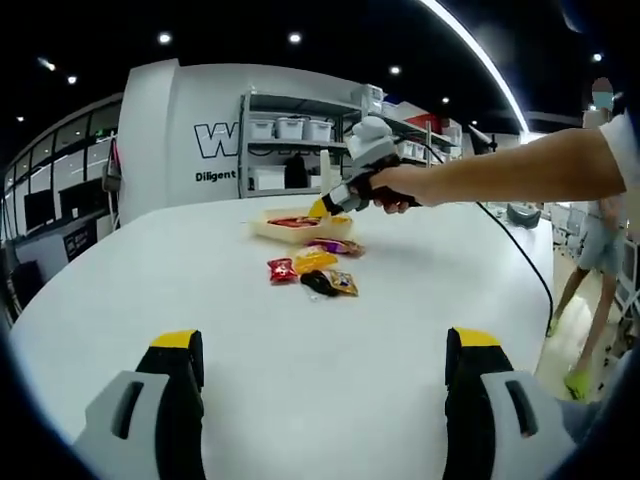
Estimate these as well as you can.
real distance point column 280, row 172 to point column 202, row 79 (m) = 1.80
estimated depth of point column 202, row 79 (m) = 1.82
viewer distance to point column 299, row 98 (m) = 2.06
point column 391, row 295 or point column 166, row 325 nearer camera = point column 166, row 325
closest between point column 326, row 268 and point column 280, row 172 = point column 326, row 268
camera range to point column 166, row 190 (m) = 1.95
